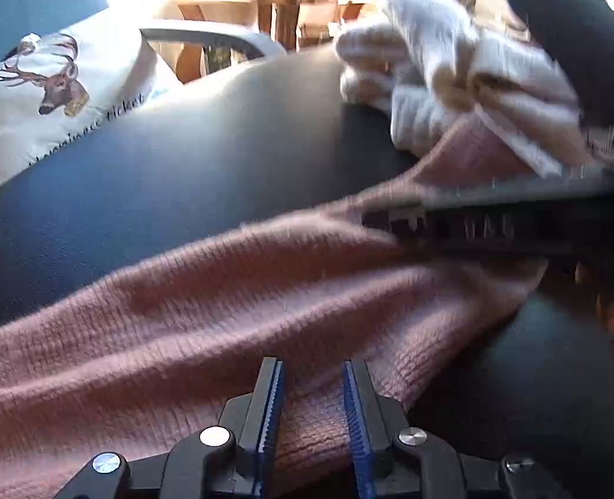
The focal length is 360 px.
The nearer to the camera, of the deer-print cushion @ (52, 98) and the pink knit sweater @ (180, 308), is the pink knit sweater.
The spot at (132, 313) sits 119 millimetres from the camera.
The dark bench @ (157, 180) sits 223 millimetres from the camera.
